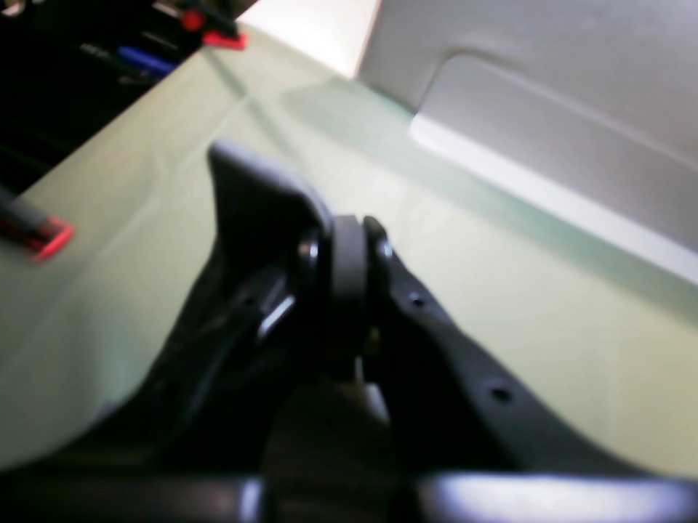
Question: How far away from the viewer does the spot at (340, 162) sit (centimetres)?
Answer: Depth: 47.5 centimetres.

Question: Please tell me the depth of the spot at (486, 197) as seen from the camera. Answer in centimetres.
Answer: Somewhere near 50.8 centimetres.

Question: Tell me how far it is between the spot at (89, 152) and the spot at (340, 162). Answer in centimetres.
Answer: Somewhere around 26.7 centimetres.

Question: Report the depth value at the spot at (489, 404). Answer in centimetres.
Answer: The camera is 6.1 centimetres from the spot at (489, 404).

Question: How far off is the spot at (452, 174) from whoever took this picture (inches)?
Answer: 20.3 inches.

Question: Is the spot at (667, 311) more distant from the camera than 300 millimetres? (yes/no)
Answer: yes

